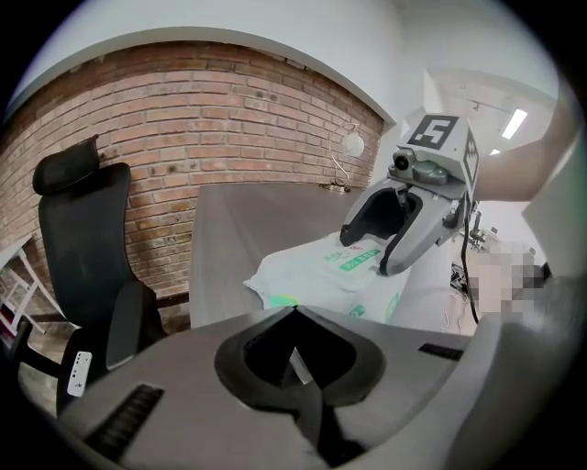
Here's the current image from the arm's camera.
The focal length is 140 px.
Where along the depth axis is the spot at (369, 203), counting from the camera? 16.6 cm
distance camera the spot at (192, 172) 50.9 cm
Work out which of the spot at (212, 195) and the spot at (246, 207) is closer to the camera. the spot at (246, 207)
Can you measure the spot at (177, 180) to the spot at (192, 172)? 7.7 cm
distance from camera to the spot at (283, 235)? 25.8 cm
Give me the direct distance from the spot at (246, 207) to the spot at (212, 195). 17.3 cm
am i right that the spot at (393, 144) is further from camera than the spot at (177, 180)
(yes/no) yes
